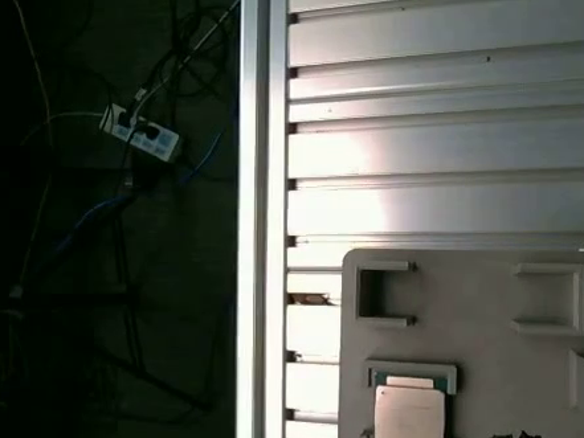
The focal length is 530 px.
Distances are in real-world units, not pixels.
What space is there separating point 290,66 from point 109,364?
1.195m

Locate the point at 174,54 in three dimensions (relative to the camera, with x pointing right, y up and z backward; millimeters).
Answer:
(-296, 413, -1382)

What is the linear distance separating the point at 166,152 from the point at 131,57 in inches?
11.46

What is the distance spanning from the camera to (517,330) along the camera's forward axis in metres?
0.289

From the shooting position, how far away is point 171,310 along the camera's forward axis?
1.304 m

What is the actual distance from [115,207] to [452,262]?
1221 millimetres

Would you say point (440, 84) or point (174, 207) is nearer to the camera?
point (440, 84)

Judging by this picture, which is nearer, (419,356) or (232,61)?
(419,356)

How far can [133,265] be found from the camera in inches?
53.53

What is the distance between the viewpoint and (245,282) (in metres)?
0.363

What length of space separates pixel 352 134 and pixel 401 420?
0.610ft

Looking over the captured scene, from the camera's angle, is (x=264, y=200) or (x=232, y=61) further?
(x=232, y=61)

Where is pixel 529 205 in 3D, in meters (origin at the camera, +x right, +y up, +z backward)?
(0.141, 0.008, -0.305)

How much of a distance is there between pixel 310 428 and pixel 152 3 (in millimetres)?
1340

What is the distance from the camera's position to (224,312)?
1249mm

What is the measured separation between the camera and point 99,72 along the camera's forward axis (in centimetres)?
146.0

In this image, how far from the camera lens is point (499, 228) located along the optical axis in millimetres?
310

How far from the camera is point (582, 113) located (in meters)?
0.300

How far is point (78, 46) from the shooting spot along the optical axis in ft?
4.908

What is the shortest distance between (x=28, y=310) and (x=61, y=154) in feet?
1.452

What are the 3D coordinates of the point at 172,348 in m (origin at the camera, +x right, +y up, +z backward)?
(-0.293, -0.321, -1.292)
